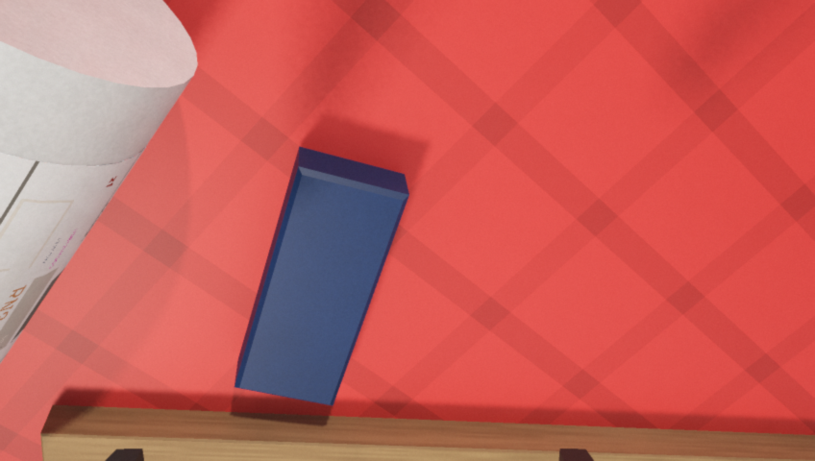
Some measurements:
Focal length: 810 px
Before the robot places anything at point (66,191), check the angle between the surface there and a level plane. Around 51°
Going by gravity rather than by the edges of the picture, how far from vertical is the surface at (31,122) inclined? Around 59°
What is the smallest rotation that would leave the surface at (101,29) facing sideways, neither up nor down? Around 0°
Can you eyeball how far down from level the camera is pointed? Around 61°
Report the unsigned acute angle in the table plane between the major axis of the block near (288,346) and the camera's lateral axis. Around 72°
